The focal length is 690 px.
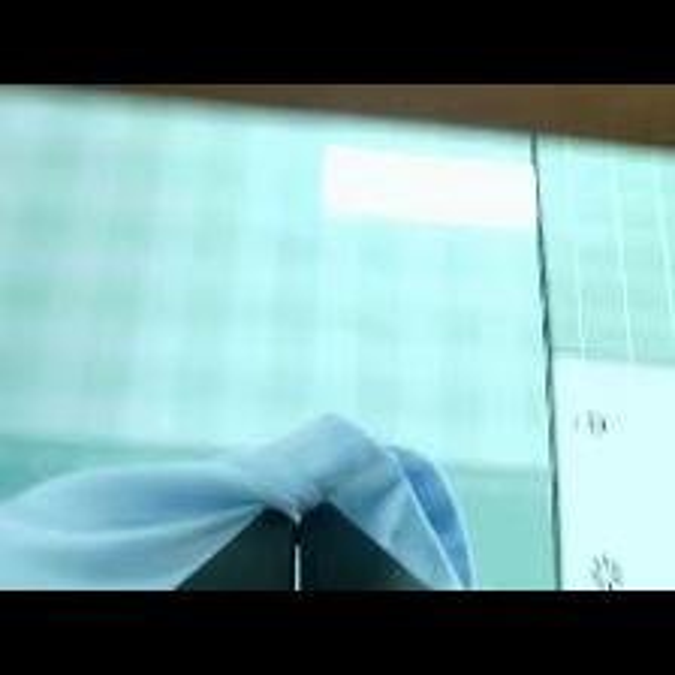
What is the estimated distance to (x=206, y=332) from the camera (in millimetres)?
615

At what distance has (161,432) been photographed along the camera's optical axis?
58.1cm

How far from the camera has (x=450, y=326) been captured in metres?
0.642

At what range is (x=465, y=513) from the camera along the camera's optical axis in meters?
0.588

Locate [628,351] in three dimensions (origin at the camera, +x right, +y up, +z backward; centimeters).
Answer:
(31.6, 2.4, -65.4)

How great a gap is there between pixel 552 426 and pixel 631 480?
81 mm

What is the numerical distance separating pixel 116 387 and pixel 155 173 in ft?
0.710

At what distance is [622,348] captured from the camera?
2.145 ft

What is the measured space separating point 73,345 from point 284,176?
258mm

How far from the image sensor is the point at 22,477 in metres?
0.558

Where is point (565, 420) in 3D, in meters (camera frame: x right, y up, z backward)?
(0.245, -0.040, -0.624)

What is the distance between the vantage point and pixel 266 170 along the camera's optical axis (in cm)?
67.2

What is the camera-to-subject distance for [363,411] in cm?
60.6

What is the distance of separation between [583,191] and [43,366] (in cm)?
55.0

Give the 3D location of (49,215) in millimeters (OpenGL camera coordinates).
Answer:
(-222, 147, -633)

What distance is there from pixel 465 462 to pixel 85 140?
46.4cm

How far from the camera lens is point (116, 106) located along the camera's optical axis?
673mm

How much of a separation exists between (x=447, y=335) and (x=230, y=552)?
52.0 cm
